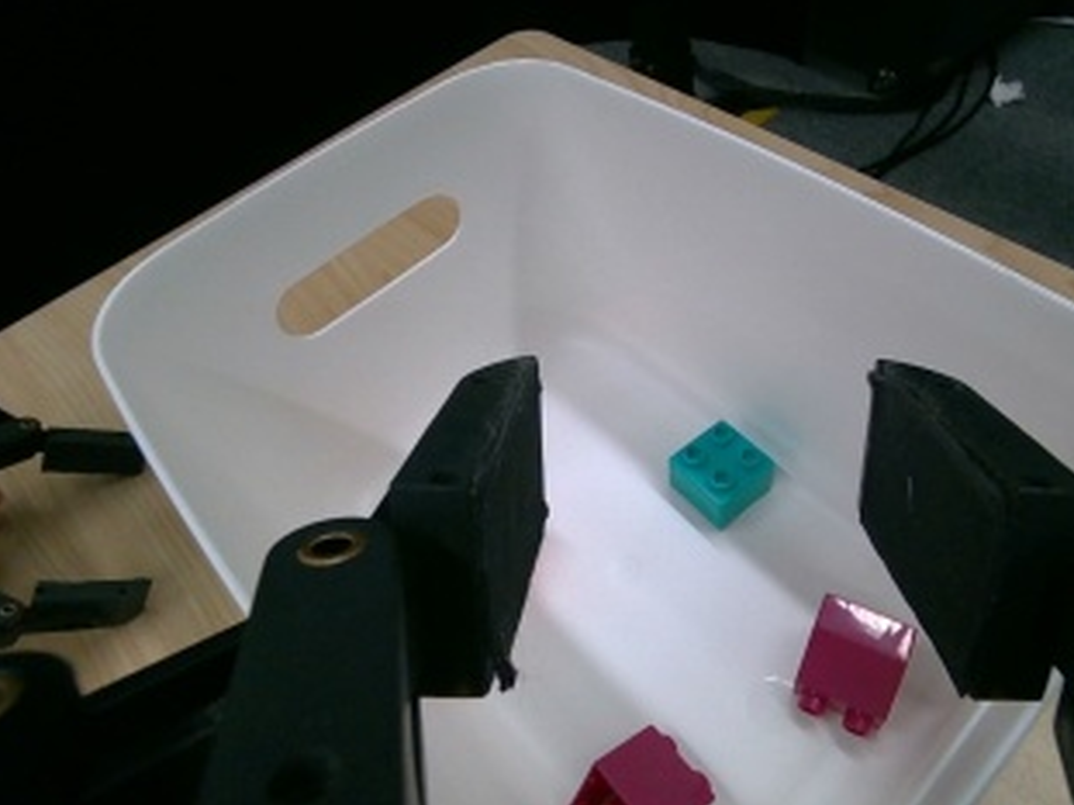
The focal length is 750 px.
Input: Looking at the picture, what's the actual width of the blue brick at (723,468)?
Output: Around 1.3 inches
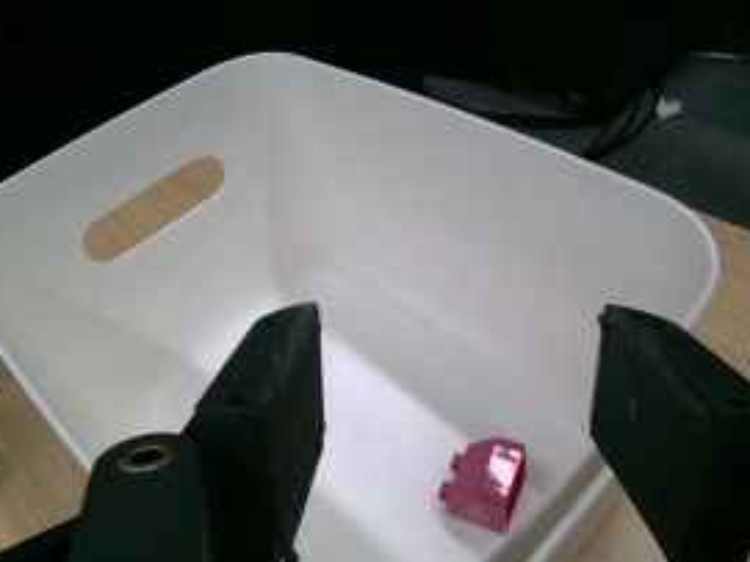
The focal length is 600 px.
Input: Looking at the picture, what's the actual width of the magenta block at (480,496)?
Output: Around 1.3 inches
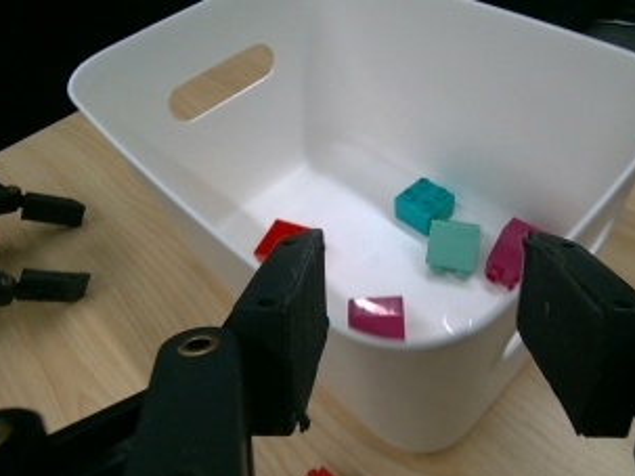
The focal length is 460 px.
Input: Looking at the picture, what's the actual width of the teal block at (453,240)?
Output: Around 1.2 inches
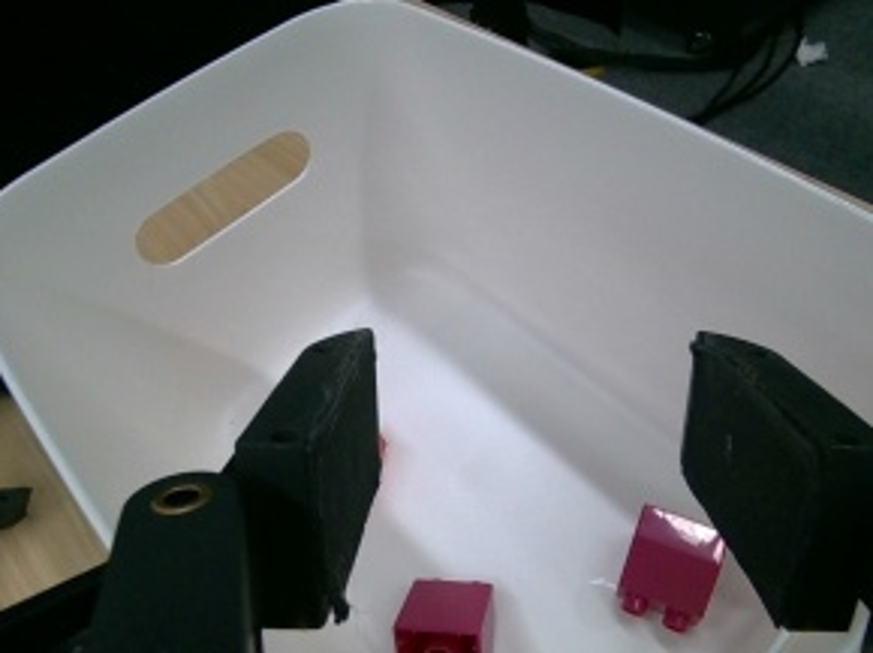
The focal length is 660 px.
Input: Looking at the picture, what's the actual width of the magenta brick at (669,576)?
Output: Around 1.2 inches
